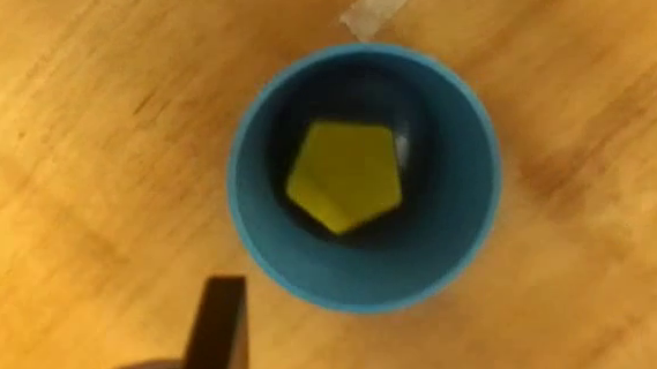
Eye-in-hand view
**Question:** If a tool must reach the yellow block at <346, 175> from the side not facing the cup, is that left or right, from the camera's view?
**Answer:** left

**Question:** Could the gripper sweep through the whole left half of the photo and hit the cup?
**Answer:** no

